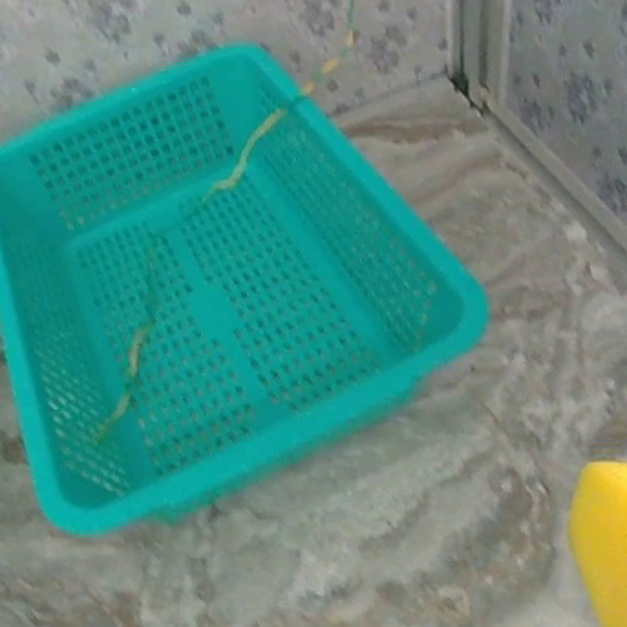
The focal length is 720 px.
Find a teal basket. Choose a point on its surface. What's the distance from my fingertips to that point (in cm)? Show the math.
Where the fingertips would meet: at (222, 505), depth: about 9.3 cm
Teal basket: at (311, 298), depth: about 53.7 cm
Forward = object depth - fingertip depth = 53.7 - 9.3 = 44.4 cm
Right of the fingertips: about 7.2 cm
Down from the fingertips: about 1.3 cm
Straight-line distance = sqrt(forward^2 + right^2 + down^2) = sqrt(44.4^2 + 7.2^2 + 1.3^2) = 45.0 cm
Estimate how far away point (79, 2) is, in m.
0.567
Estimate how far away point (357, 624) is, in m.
0.389
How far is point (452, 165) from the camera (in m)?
0.600
